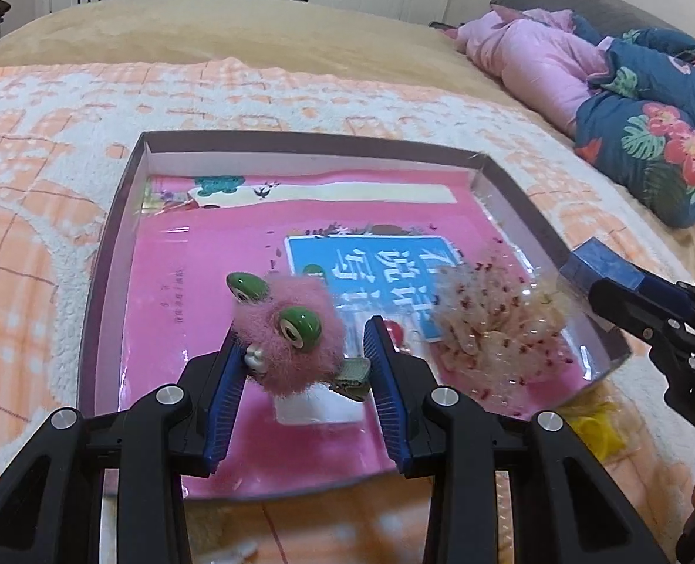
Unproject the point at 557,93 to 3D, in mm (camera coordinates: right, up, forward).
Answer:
(491, 400, 633)

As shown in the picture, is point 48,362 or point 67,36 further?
point 67,36

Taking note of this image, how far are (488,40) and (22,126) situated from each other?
3.634 feet

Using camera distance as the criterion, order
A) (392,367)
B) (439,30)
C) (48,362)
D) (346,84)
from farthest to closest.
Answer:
(439,30) → (346,84) → (48,362) → (392,367)

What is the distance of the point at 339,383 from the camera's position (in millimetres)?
111

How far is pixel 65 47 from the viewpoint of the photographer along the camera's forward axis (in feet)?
1.312

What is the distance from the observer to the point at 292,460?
0.446ft

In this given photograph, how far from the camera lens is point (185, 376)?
0.083 m

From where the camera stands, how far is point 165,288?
178mm

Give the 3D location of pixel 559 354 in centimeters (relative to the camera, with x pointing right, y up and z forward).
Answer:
(13.0, -4.7, 19.1)

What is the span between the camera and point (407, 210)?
0.280 metres

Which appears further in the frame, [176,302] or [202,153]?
[202,153]

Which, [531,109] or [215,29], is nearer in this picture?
[215,29]

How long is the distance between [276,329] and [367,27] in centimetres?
122.3

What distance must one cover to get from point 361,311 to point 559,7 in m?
1.943

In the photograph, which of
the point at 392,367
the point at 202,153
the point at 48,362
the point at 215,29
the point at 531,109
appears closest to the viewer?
the point at 392,367

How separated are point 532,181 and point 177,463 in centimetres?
44.4

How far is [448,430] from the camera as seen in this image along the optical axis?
73 millimetres

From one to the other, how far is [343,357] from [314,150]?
0.197 metres

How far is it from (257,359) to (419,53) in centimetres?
101.1

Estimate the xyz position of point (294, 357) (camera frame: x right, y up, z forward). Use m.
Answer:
(-0.014, -0.021, 0.097)

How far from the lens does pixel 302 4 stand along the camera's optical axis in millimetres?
1119

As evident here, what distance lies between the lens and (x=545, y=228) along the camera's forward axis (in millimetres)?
263
